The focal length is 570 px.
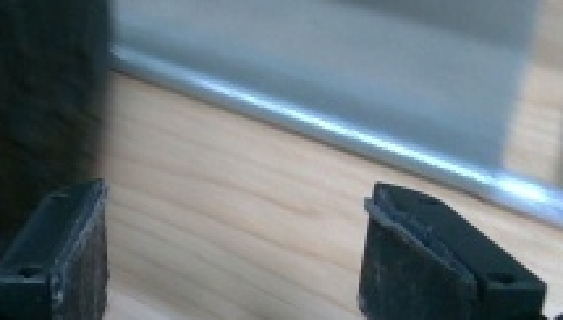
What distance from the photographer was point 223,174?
0.205m

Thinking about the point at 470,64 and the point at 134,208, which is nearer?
the point at 134,208

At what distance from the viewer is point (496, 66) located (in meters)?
0.254

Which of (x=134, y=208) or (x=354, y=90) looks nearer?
(x=134, y=208)

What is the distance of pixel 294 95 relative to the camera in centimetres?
22.9

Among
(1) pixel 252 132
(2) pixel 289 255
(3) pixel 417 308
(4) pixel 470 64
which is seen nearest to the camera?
(3) pixel 417 308

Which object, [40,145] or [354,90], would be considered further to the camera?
[354,90]

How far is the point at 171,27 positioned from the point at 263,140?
7.3 cm

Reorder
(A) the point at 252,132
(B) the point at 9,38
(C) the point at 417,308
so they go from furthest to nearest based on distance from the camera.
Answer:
(A) the point at 252,132 > (B) the point at 9,38 > (C) the point at 417,308

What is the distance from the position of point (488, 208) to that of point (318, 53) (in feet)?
0.299

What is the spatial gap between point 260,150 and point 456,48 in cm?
10.1

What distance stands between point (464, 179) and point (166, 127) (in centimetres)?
10.8

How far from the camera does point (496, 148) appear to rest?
0.225 m

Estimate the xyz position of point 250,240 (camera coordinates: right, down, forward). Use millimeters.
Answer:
(-11, 27, 189)

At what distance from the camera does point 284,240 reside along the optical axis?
0.191m

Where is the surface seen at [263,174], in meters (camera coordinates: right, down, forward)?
(-0.007, 0.005, 0.207)

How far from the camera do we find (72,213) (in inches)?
3.27

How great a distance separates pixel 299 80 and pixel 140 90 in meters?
0.064

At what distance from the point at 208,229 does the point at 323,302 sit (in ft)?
0.145

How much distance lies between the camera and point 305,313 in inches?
6.91

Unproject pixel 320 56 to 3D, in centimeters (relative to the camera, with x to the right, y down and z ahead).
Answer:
(1.5, -4.3, 24.7)

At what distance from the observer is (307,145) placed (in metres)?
0.218

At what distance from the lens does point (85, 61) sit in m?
0.167
